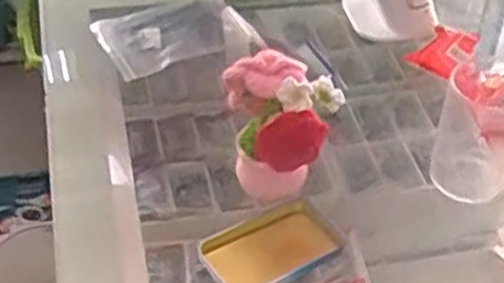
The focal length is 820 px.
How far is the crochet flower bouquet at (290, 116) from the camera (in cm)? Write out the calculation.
Opposite edges: (270, 48), (270, 202)
Actual size ≈ 12.3 cm
Size in pixels = 202 − 48 = 154 px
Depth = focal length × actual size ÷ size in pixels = 820 × 12.3 ÷ 154 = 65.5 cm
